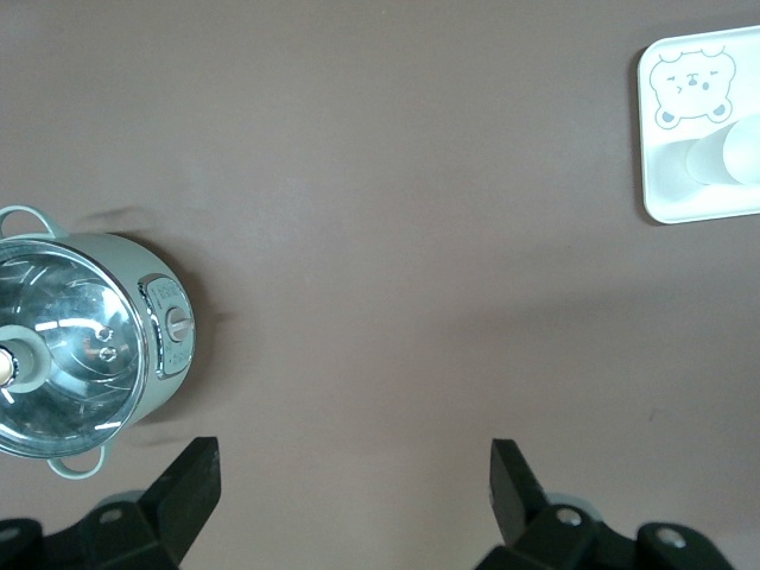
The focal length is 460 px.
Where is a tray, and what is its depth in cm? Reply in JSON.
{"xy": [659, 156], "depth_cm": 57.2}
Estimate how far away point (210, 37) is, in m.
0.57
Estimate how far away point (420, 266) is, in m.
0.60
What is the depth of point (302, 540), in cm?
65.6
